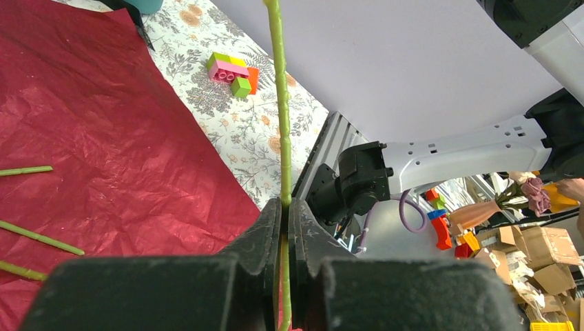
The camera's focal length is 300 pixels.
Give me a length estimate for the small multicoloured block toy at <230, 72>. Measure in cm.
Somewhere around 9.9 cm.
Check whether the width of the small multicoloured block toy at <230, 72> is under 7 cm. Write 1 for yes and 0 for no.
1
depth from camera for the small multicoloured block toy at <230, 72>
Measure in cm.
52.1 cm from the camera.
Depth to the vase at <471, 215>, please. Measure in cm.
78.7 cm, roughly.
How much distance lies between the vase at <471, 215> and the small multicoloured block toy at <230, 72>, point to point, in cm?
approx 71.0 cm
